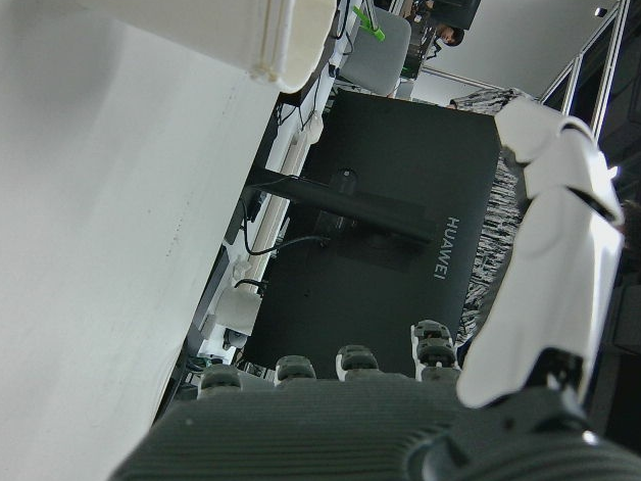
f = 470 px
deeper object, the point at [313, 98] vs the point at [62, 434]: The point at [313, 98].
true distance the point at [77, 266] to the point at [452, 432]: 10.9 inches.
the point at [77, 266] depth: 11.9 inches.
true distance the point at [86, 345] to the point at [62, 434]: 2.8 inches.
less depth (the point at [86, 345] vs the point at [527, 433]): The point at [527, 433].
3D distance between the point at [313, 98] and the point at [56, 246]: 38.6 inches.
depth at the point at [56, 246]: 10.9 inches.
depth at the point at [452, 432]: 3.6 inches.
